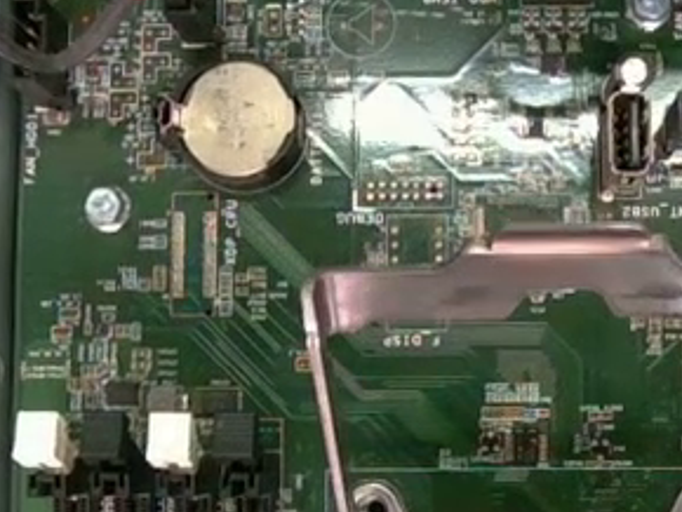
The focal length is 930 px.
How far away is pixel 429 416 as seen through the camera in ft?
0.514

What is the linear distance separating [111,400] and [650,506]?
94 millimetres

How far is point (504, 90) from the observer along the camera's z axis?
166mm

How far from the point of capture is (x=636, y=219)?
6.21 inches

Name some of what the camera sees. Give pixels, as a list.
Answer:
- cpu cover [565, 285]

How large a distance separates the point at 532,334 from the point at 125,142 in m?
0.079

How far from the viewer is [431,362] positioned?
158 millimetres

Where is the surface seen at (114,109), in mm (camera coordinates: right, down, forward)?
(-39, -25, 175)

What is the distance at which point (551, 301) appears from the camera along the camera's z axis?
157 mm

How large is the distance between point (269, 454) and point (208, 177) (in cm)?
4.9

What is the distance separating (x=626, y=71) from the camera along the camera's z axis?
0.496ft

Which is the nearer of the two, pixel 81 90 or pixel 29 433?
pixel 29 433

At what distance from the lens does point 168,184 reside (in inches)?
6.74

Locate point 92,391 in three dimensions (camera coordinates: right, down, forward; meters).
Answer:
(-0.043, 0.024, 0.166)

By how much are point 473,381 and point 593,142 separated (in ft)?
0.154

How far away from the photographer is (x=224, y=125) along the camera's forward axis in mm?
166

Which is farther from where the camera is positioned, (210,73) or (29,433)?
(210,73)
